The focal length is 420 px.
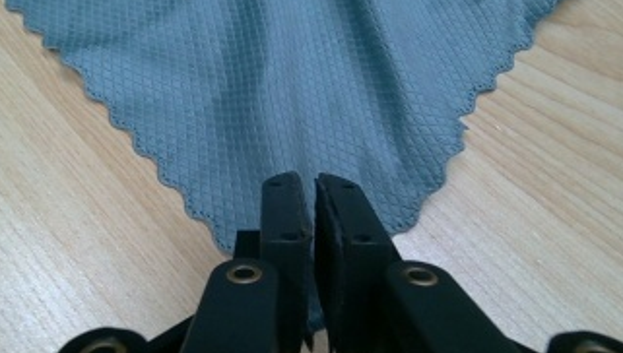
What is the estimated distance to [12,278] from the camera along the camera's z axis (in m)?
0.11

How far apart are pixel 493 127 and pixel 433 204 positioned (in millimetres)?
38

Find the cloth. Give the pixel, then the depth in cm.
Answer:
[280,51], 14.1 cm

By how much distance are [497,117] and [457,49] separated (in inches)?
1.20

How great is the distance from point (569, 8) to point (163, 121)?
0.17 m

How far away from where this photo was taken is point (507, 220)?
136mm

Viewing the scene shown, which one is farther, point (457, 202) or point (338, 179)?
point (457, 202)

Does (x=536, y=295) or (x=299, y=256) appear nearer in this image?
(x=299, y=256)

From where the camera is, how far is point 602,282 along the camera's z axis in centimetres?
13.1

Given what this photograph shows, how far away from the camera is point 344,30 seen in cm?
15.6

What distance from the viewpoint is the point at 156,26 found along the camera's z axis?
0.479 feet

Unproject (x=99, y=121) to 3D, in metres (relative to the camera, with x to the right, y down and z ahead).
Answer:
(-0.069, -0.018, 0.132)

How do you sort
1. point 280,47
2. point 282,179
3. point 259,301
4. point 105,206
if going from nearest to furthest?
point 259,301
point 282,179
point 105,206
point 280,47

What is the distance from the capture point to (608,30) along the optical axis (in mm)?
177

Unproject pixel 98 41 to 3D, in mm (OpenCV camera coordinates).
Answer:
(-74, -47, 141)

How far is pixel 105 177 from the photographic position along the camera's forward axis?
12.5 centimetres

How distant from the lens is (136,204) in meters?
0.12

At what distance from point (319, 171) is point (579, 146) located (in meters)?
0.09
